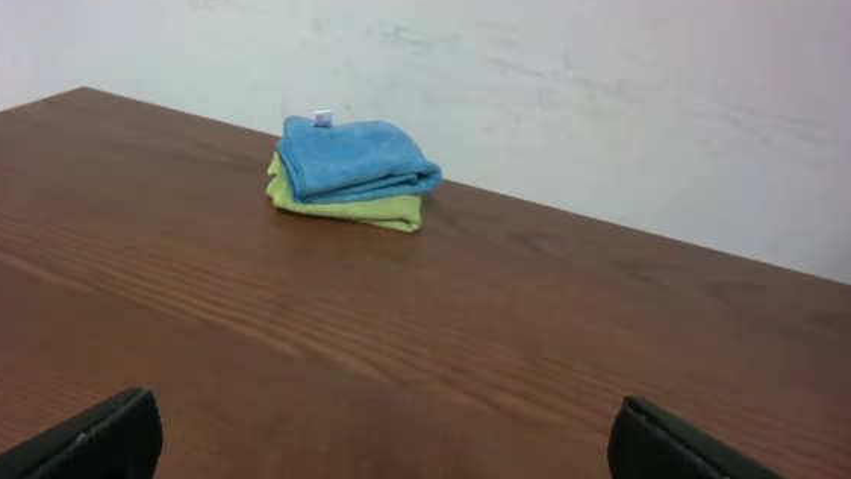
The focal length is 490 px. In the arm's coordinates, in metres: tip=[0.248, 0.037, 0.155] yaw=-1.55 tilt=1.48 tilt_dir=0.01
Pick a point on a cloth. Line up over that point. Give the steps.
Cloth: at (353, 161)
Spot straight below the gripper: below the picture
Gap right in the picture ≈ -0.011 m
Gap up in the picture ≈ 0.394 m
Picture right, in the arm's axes = (cos(yaw), sin(yaw)) = (cos(-1.55), sin(-1.55)) = (0.021, -1.000)
Picture up, in the arm's axes = (-sin(yaw), cos(yaw)) = (1.000, 0.021)
Move = gap right × picture right + gap up × picture up = -0.011 × (0.021, -1.000) + 0.394 × (1.000, 0.021) = (0.394, 0.019) m
Target = tip + move = (0.248, 0.037) + (0.394, 0.019) = (0.642, 0.056) m
Length of the move = √(0.394² + 0.019²) = 0.394 m
Lined up before moving (within 0.02 m)? 0.394 ≥ 0.02, so no
